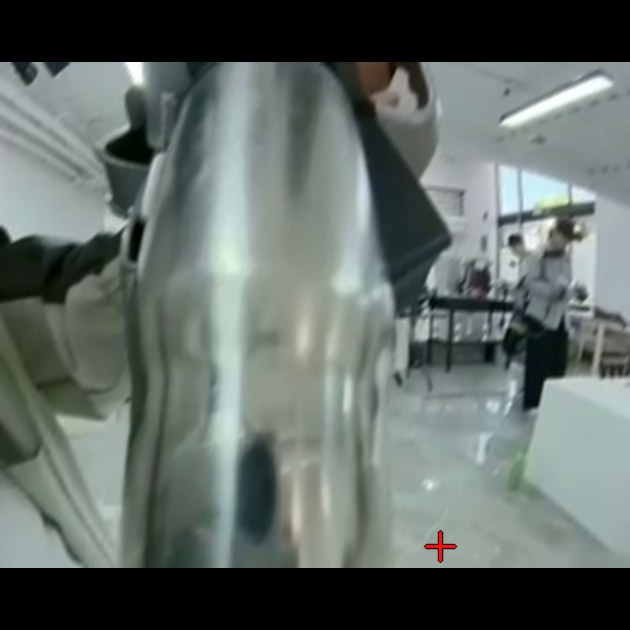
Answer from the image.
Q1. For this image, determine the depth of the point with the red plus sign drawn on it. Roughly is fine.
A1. 108 centimetres

